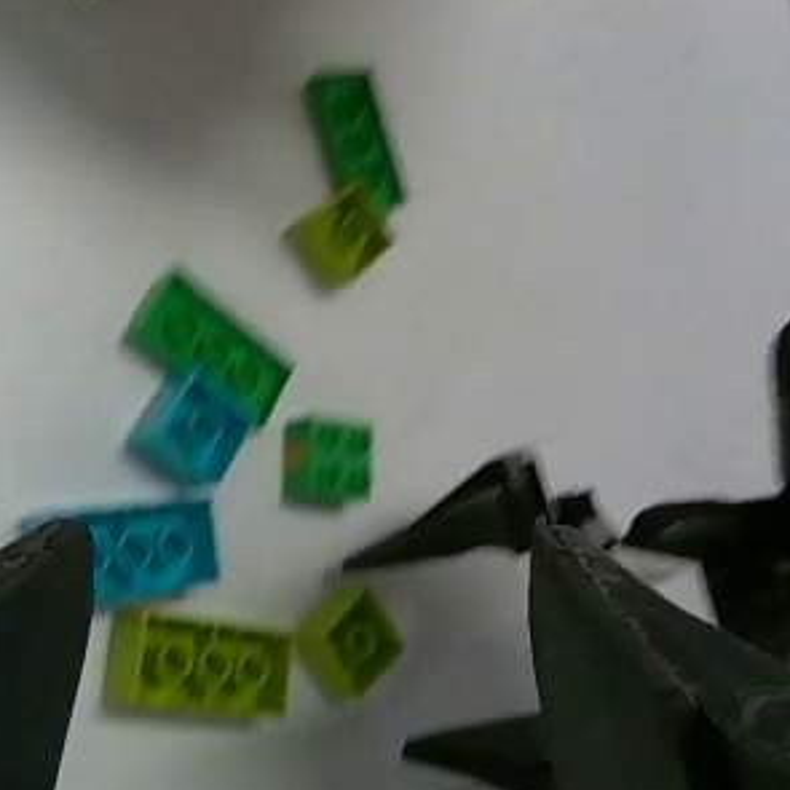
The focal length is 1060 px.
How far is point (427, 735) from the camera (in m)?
0.426
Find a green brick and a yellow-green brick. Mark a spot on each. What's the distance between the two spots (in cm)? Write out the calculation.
Green brick: pixel (183, 325), depth ≈ 39.7 cm
Yellow-green brick: pixel (349, 644), depth ≈ 40.8 cm
Difference in the image plane ≈ 13.7 cm
Depth difference = 40.8 − 39.7 = 1.1 cm
Straight-line distance = √(difference in the image plane² + depth difference²) = √(13.7² + 1.1²) = 13.7 cm
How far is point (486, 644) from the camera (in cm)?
48.4
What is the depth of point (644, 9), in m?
0.651
